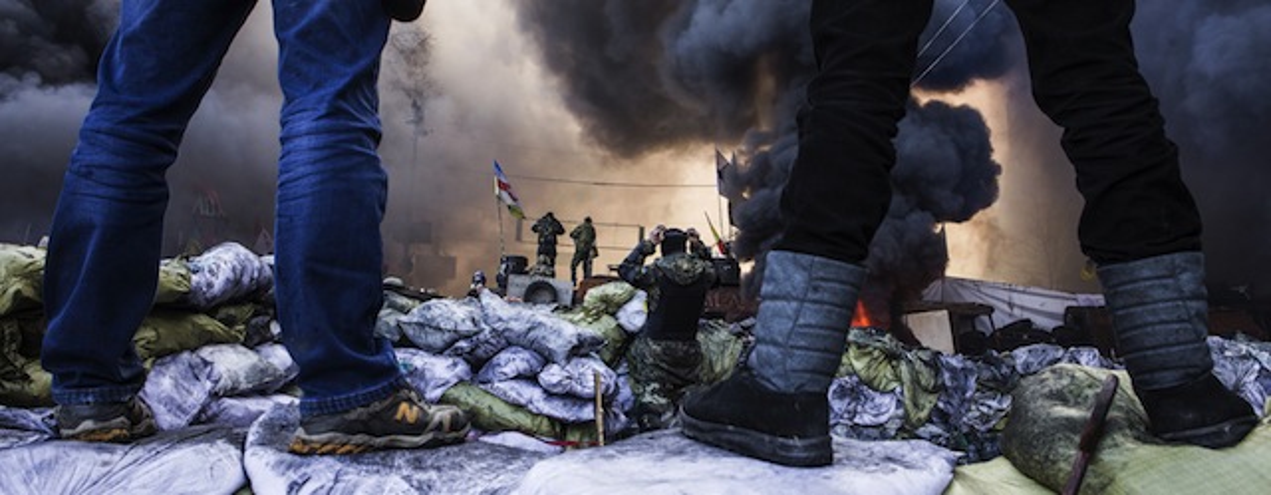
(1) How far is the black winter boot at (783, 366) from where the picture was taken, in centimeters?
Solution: 103.6 cm.
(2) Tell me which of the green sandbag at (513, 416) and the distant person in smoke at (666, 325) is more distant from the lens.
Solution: The distant person in smoke.
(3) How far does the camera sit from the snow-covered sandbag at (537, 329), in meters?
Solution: 3.121 m.
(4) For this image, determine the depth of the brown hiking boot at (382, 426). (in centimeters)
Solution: 111.8 cm.
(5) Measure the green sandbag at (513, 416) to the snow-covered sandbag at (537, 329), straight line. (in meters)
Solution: 0.445 m.
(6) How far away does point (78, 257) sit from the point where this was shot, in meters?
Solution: 1.168 m.
